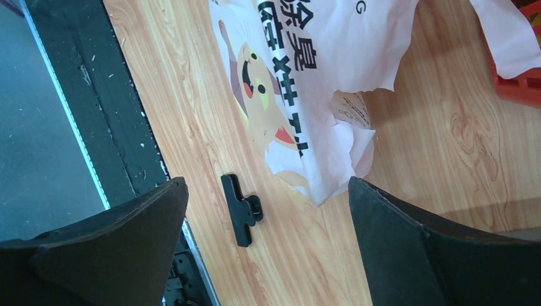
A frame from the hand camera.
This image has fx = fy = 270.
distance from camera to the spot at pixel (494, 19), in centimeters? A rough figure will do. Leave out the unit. 16
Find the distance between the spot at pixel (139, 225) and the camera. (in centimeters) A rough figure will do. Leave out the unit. 10
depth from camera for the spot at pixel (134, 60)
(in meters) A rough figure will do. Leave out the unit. 0.37
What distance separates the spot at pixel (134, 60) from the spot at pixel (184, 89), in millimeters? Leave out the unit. 85
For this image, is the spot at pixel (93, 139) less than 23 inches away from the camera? yes
